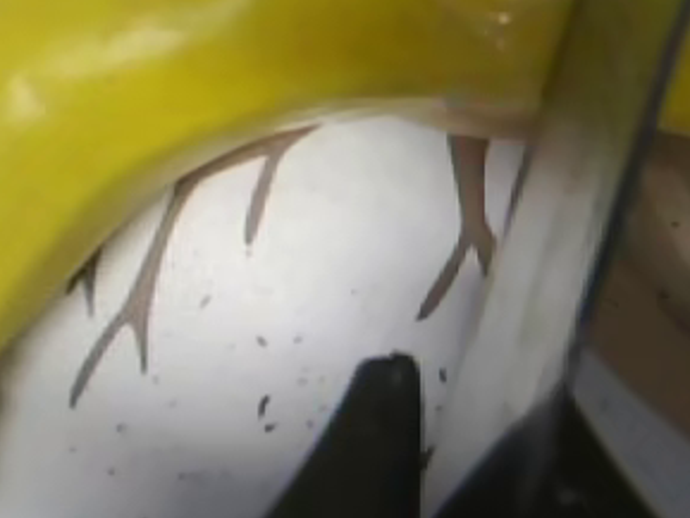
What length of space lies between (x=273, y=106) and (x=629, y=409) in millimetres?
61

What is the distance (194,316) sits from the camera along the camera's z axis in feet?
0.48

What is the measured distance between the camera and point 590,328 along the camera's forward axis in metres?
0.14

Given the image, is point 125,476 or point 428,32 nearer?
point 428,32

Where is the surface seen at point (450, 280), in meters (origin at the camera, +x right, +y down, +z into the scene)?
(0.013, 0.003, 0.142)

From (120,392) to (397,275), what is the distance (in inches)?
1.45

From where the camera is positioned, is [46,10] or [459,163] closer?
[46,10]

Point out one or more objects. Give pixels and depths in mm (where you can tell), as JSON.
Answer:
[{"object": "blade", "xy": [619, 65]}, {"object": "banana", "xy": [261, 65], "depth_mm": 109}]

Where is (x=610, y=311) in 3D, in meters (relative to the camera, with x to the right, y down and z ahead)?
(0.032, 0.006, 0.140)

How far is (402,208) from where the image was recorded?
141mm

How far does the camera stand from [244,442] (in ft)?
0.48

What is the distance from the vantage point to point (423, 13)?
0.11 m

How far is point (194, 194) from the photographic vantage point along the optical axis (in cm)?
14.3

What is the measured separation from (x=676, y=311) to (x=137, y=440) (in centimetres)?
6.8

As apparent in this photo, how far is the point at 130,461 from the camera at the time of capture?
0.490 feet

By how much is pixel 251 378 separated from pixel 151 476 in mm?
17

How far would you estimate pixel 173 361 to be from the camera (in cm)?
14.7
